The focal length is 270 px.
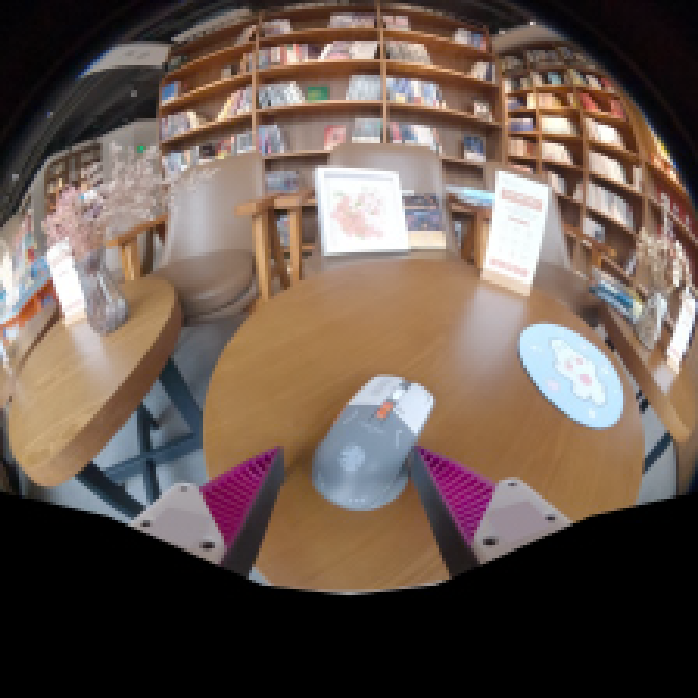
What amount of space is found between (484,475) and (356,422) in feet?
0.380

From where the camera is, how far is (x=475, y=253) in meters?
0.769

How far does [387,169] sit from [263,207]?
1.698 ft

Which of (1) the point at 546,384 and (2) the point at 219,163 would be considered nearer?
(1) the point at 546,384

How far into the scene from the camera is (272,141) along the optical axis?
55.06 inches

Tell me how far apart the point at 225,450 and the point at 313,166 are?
6.765 ft

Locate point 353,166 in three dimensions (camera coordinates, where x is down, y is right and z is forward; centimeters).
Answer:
(-67.8, 1.6, 85.9)

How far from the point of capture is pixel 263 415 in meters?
0.236

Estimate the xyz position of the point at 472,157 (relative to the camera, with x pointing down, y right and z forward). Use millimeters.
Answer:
(-1398, 901, 1475)

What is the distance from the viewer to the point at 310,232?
6.440 feet

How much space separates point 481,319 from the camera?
0.359 meters

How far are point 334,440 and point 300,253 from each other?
2.430ft

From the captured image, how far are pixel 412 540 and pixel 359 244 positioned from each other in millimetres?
796

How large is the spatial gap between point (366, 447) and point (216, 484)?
0.332ft

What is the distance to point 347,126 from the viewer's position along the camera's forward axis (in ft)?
4.950

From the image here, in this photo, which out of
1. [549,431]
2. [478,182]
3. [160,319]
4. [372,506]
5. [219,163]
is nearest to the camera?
[372,506]

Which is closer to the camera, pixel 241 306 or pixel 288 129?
pixel 241 306

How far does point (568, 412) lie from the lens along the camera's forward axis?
0.218 m

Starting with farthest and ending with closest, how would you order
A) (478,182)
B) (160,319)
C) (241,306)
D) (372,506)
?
(478,182) → (241,306) → (160,319) → (372,506)

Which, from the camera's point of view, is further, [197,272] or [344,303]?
[197,272]

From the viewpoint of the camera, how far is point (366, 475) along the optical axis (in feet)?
0.535

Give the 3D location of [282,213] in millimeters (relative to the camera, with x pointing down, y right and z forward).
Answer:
(-979, -490, 1778)

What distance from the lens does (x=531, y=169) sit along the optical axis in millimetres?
2145
